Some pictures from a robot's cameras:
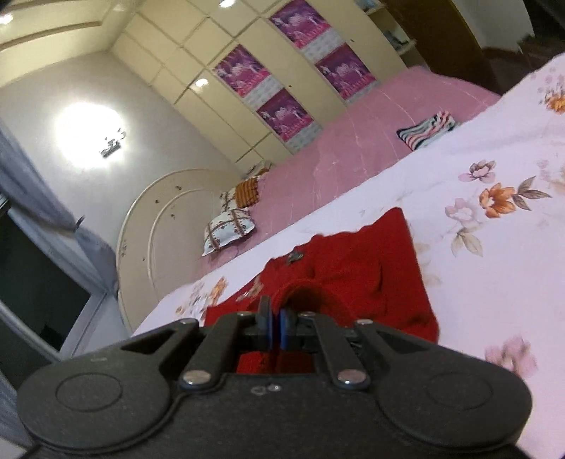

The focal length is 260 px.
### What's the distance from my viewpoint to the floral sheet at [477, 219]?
Looks like 0.8 ft.

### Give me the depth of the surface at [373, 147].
I'd estimate 3.5 ft.

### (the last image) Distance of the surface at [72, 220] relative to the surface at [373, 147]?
Approximately 5.2 ft.

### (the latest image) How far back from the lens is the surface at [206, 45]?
About 6.3 ft.

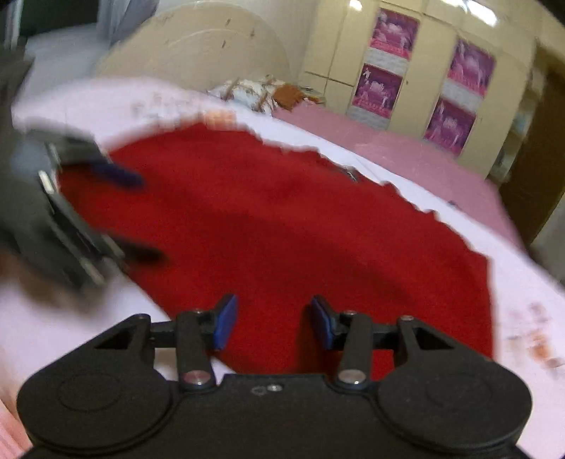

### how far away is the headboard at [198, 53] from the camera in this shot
It's about 3.9 ft away.

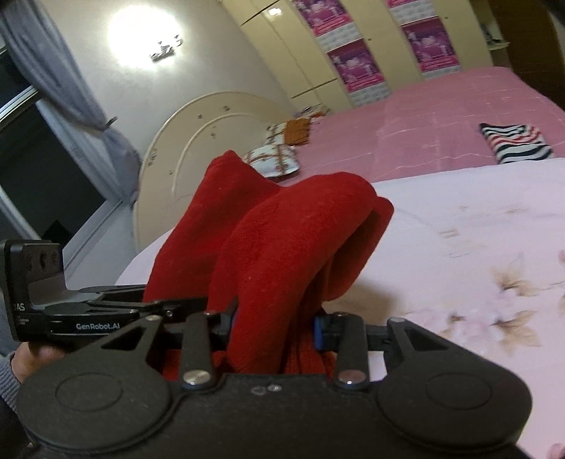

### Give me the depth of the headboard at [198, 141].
Somewhere near 5.0 ft.

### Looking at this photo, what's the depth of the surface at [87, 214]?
Roughly 3.7 ft.

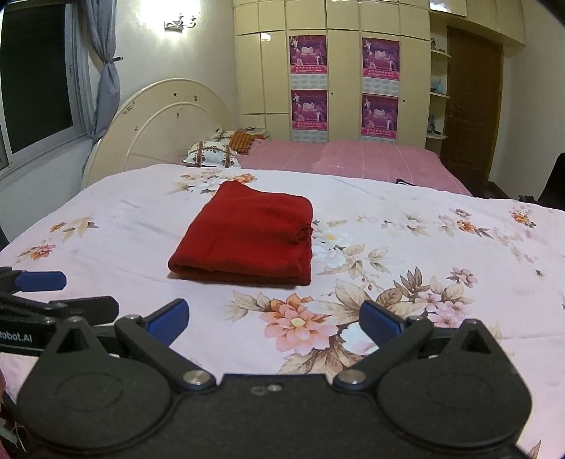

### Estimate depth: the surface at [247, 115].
It's about 8.8 ft away.

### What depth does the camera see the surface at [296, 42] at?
Around 6.9 ft.

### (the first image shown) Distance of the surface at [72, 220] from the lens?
The depth is 3.8 ft.

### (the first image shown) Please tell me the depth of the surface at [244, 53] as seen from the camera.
Maybe 6.5 ft.

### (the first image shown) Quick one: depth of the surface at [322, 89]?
Estimated at 7.0 ft.

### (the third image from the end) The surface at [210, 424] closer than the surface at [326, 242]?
Yes

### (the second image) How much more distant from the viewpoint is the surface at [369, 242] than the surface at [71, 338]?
Something like 0.3 ft.

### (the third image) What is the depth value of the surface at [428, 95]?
The depth is 3.7 ft.

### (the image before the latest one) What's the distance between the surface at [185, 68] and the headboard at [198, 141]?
~2.1 ft

